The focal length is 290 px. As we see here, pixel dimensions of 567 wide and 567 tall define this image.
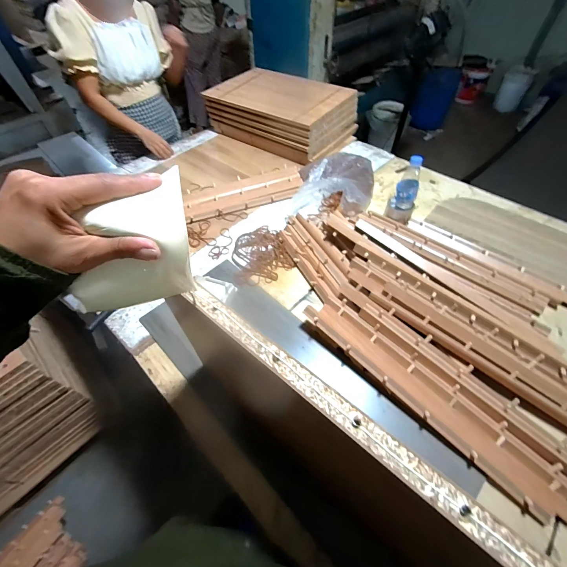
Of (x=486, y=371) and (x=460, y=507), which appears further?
(x=486, y=371)

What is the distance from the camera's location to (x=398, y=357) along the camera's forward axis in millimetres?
636

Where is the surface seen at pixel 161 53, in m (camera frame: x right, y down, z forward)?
(-0.521, -0.985, 1.227)

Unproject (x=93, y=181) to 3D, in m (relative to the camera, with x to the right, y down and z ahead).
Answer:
(-0.133, -0.071, 0.201)

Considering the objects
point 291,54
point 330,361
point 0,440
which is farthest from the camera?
point 291,54

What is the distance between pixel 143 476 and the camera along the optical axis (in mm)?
1224

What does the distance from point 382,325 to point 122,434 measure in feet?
4.20

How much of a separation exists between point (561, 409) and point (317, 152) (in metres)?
1.06

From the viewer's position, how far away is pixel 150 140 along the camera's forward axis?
120.2 centimetres

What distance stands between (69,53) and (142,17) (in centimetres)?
32.4

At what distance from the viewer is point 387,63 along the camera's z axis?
2.10m

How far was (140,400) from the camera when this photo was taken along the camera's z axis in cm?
130.8

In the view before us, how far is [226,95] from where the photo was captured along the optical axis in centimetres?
123.8

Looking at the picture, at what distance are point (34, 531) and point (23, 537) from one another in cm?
3.4

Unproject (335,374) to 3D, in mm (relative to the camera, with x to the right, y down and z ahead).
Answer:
(120, 209, 660)

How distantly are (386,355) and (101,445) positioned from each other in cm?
135.9

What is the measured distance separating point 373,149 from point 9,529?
214.1 centimetres

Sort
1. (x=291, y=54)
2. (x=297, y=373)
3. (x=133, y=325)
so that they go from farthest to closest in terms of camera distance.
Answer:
(x=291, y=54) → (x=133, y=325) → (x=297, y=373)

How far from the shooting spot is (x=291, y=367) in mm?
289

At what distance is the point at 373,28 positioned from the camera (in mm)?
1930

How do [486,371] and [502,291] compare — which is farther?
[502,291]

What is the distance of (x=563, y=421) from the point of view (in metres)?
0.56

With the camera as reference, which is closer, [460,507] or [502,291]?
[460,507]
